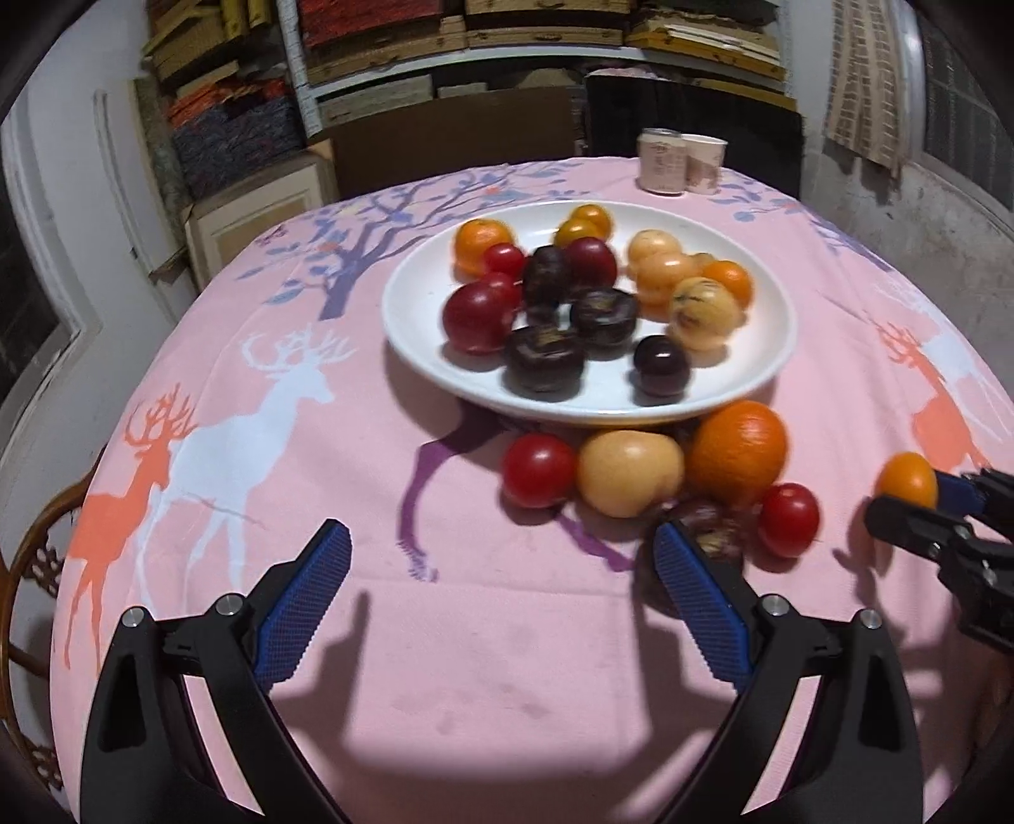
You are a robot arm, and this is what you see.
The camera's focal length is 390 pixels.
<question>If I tell someone to run a cable straight from the camera to one object, which needs more cable, the dark purple fruit at (660, 359) or the paper cup?</question>
<answer>the paper cup</answer>
<question>Is less or more of the dark purple fruit at (660, 359) found on the photo's right half than on its left half?</question>
<answer>more</answer>
<question>In a nearest-first ordering of the paper cup and the dark purple fruit at (660, 359) by distance from the camera, would placing the dark purple fruit at (660, 359) second be correct or wrong?</question>
<answer>wrong</answer>
<question>If you covered the half of the photo that doesn't show the dark purple fruit at (660, 359), which half would stay visible, right or left?</question>
<answer>right</answer>
